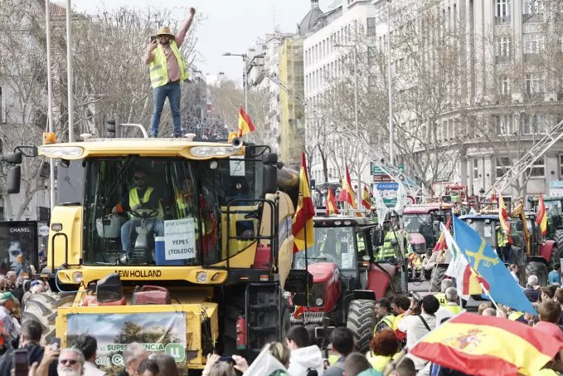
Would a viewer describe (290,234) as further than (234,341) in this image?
Yes

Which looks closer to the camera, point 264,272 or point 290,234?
point 264,272

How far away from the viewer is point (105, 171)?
1491cm

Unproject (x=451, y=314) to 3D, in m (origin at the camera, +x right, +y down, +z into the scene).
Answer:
(1.74, 1.30, 14.90)

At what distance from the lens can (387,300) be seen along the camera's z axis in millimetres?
17124

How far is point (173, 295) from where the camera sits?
15.2 m

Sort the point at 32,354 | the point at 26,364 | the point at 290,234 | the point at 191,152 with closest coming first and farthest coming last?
the point at 26,364 < the point at 32,354 < the point at 191,152 < the point at 290,234

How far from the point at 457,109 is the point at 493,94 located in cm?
213

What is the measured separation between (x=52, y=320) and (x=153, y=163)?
6.20 ft

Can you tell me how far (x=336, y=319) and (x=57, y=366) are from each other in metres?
11.5

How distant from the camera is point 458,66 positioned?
227 ft

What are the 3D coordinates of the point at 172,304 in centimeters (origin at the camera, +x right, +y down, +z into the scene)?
(-108, 115, 1441)

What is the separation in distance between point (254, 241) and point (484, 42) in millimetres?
61024

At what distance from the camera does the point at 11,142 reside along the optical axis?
186 ft

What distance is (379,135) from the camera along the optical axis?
76005 millimetres

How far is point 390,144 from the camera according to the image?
208 ft

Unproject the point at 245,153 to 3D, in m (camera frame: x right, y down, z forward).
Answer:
(-0.36, -0.35, 14.61)

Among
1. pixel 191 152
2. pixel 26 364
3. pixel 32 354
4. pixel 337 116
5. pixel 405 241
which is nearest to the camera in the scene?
pixel 26 364

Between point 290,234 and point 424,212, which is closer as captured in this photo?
point 290,234

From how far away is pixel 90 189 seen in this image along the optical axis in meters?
14.9

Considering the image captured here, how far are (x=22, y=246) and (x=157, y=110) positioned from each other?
14.5 metres

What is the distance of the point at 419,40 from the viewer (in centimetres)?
6857

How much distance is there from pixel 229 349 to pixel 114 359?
1.58 metres
